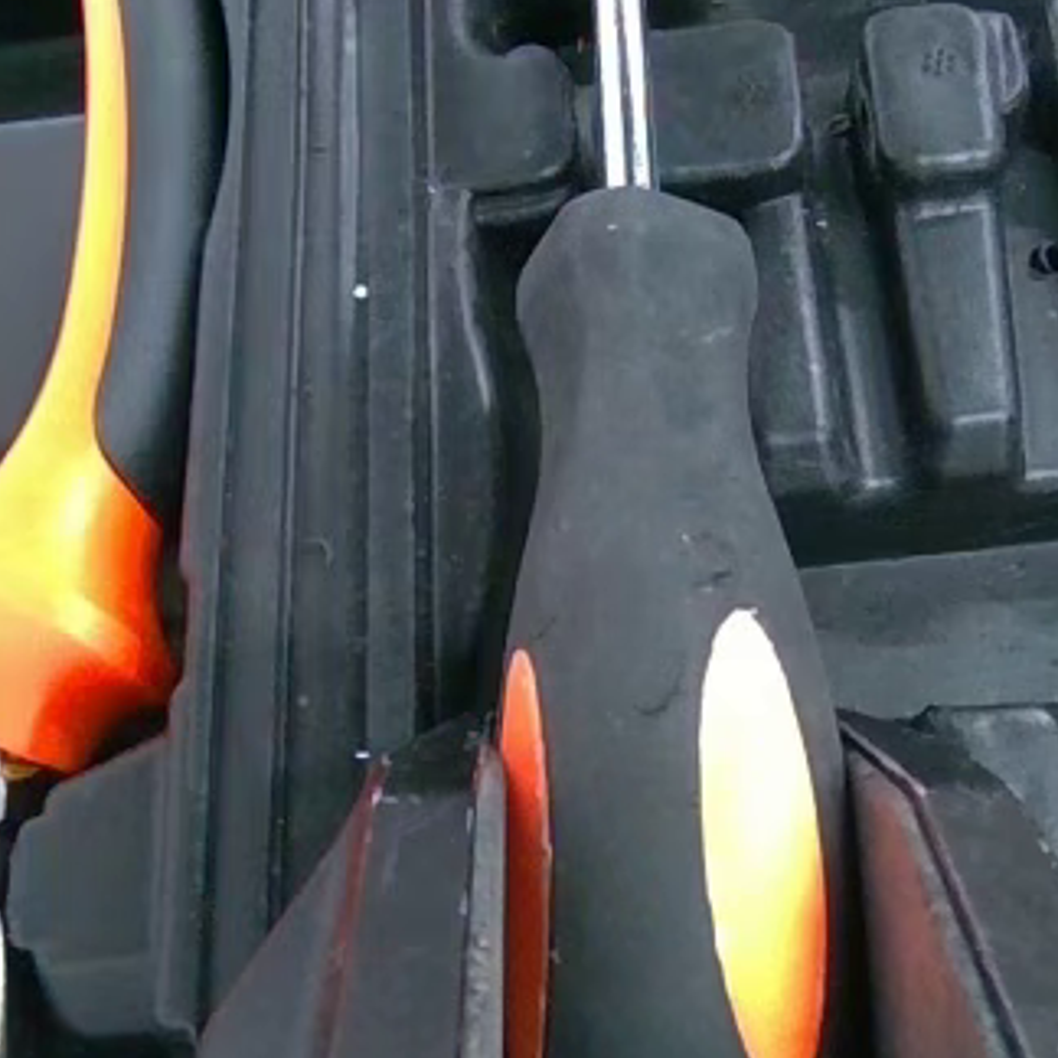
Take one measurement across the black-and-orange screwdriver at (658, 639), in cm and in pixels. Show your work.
True size ≈ 1.9 cm
Edges: (510, 648), (810, 630)
Apparent size = √((810 - 510)² + (648 - 630)²) = 301 px
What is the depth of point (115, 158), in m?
0.122
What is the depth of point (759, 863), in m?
0.074
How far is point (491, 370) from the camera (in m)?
0.117
